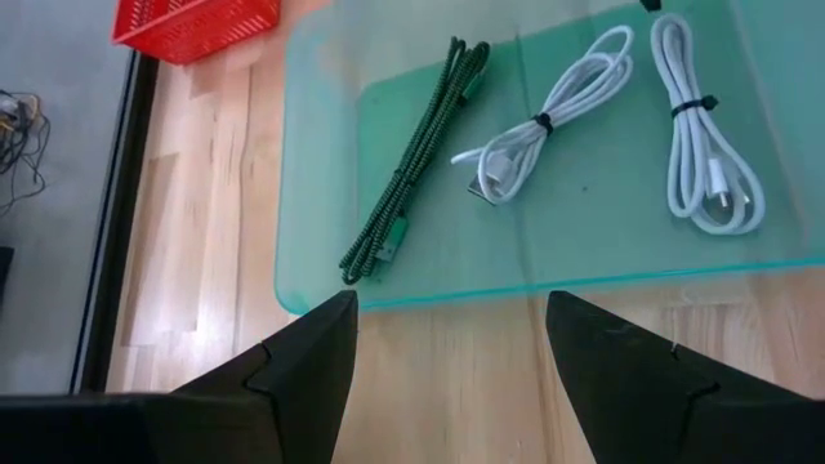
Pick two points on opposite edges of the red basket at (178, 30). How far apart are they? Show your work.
Actual span ≈ 13.1 cm
Edge pixels: (114, 32), (262, 32)
Span in pixels = 262 - 114 = 148 px
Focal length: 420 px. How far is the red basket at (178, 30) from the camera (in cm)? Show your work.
Distance from the camera = focal length × actual span / span in pixels = 420 × 13.1 / 148 = 37.2 cm
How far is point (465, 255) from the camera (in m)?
0.247
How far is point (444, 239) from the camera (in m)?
0.255
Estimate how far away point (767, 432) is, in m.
0.047
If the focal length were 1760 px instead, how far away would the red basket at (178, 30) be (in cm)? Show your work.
Distance from the camera = focal length × actual span / span in pixels = 1760 × 13.1 / 148 = 155.8 cm
